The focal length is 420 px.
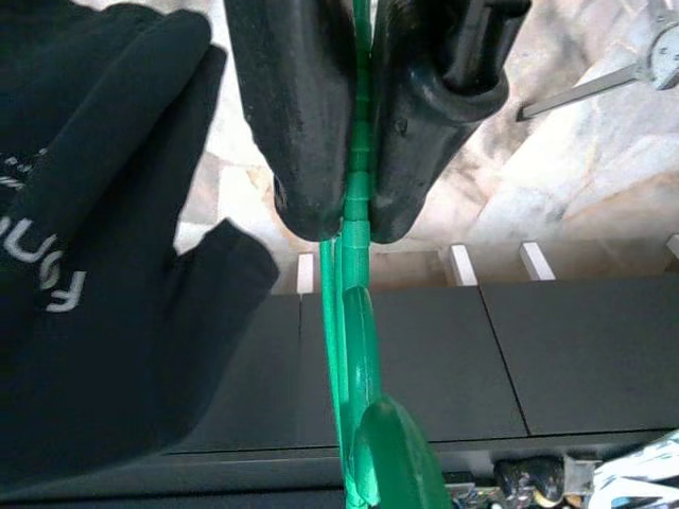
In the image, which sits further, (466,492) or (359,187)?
(466,492)

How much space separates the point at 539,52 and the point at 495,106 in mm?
864

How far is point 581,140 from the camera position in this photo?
2.898ft

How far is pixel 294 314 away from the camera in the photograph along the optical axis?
82.7cm

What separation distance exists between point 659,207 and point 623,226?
84 mm

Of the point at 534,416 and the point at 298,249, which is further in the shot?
the point at 298,249

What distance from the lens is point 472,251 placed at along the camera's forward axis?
42.94 inches

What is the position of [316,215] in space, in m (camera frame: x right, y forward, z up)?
(-0.004, 0.077, 0.008)

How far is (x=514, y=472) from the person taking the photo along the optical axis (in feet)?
2.12

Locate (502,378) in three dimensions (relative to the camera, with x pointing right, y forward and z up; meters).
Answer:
(0.271, 0.703, -0.197)

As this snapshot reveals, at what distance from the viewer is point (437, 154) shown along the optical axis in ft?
0.21

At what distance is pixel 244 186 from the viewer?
898 mm

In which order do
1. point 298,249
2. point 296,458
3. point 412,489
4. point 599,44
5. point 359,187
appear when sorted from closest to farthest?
point 412,489, point 359,187, point 296,458, point 599,44, point 298,249

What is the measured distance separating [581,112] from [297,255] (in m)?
0.68

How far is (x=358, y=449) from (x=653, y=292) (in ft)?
3.24

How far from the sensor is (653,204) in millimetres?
1013

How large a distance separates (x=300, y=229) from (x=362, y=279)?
17 mm

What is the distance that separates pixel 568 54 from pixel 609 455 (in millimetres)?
683

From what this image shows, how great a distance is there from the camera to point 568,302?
0.83 meters

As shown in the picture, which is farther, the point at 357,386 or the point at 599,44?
the point at 599,44

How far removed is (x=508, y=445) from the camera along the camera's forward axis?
0.62 meters

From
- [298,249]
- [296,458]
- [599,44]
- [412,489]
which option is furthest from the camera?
[298,249]

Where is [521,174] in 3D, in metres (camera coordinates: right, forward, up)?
(0.401, 0.932, 0.187)
